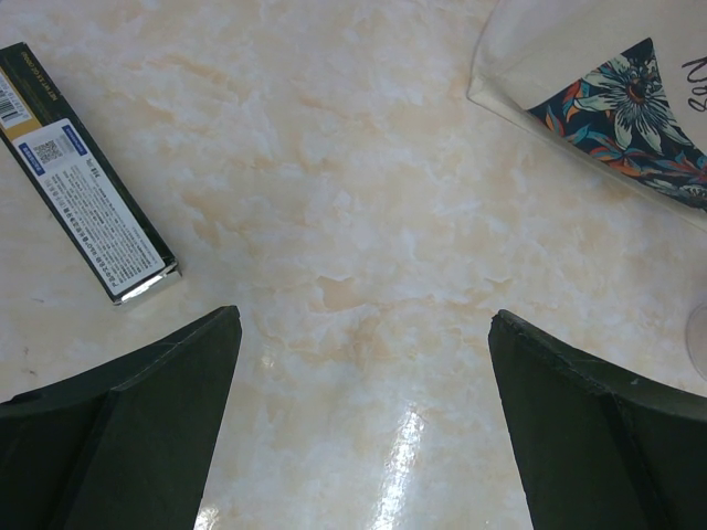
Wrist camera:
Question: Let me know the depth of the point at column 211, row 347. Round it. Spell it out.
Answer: Twelve centimetres

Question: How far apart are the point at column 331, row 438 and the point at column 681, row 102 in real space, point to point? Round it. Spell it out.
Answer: Thirty-four centimetres

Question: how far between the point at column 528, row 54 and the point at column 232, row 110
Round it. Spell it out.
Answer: Twenty-five centimetres

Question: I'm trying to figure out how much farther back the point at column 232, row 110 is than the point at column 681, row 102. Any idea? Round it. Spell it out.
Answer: Seven centimetres

